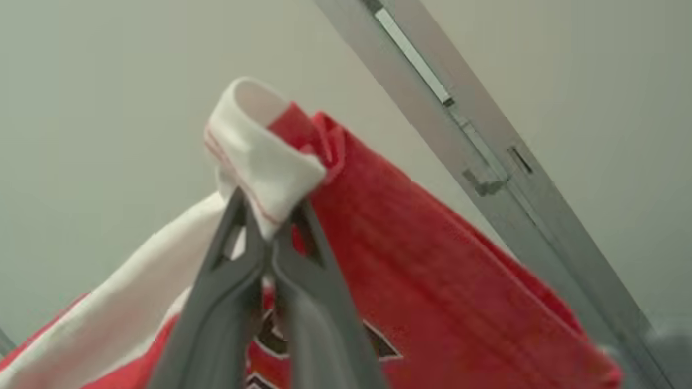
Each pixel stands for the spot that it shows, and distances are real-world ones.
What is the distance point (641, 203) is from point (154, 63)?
50.2cm

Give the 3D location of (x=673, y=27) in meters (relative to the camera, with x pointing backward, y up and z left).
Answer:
(-0.422, 0.132, -0.254)

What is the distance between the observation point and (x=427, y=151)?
1.697 feet

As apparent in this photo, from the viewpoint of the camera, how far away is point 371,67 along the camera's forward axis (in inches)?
19.15

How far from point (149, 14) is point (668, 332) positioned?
24.36 inches

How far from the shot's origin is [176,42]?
50.5cm

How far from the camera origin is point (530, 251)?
1.796 feet

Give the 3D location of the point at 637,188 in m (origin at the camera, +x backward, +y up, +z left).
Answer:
(-0.491, 0.007, -0.256)

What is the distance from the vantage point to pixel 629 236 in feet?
1.69

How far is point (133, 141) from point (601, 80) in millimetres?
494

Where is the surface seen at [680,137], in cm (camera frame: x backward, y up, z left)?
(-46.2, 4.9, -27.7)

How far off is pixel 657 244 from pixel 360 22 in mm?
341

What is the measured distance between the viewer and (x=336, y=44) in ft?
1.57

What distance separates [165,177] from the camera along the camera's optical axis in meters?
0.59

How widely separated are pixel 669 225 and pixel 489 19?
0.814 ft

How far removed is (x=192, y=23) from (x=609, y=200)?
439 millimetres

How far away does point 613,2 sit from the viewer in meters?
0.42

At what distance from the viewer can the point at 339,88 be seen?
1.645ft
